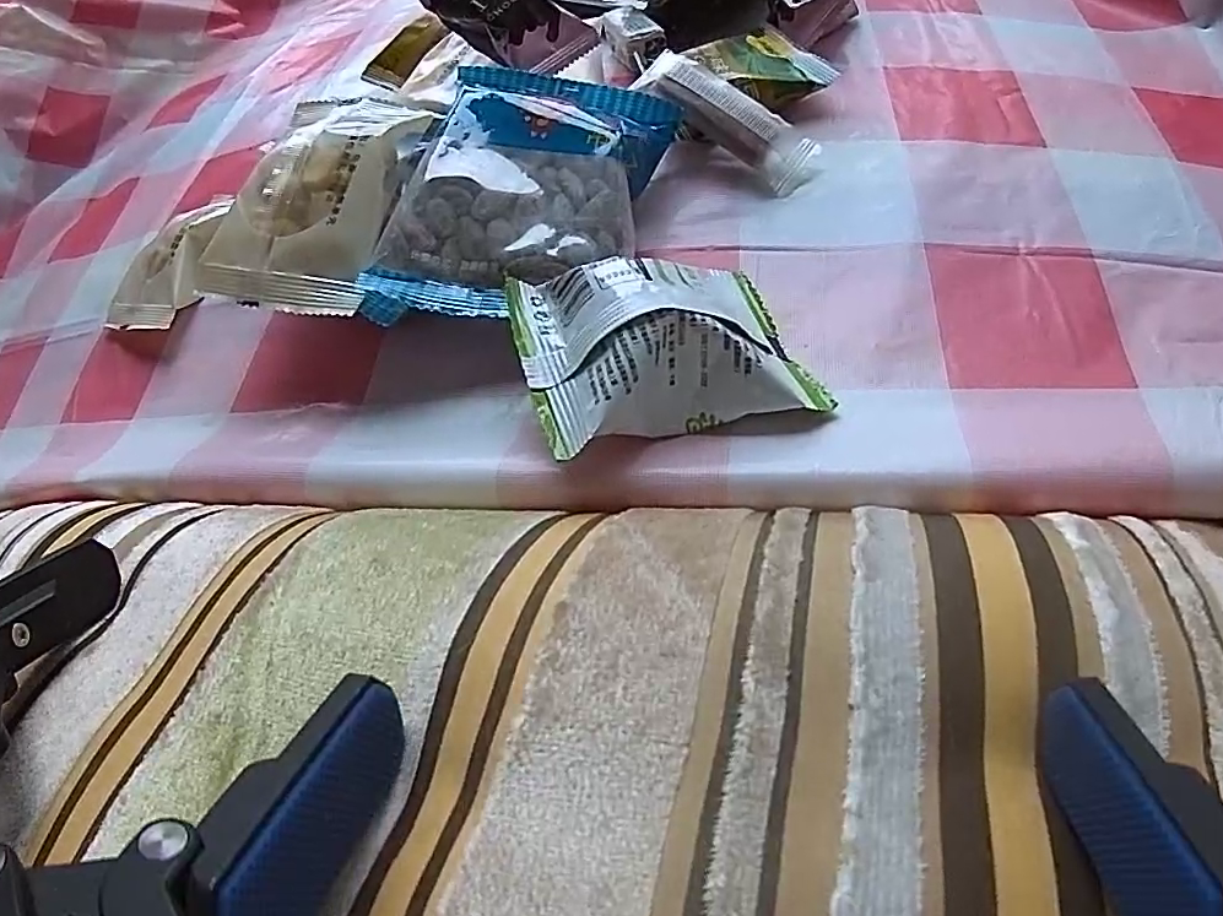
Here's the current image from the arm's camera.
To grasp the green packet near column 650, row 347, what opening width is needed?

0.045 meters

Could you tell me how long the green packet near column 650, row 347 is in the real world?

0.065 meters

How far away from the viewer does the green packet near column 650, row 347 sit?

0.172 meters

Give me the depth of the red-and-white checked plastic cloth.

0.220 meters

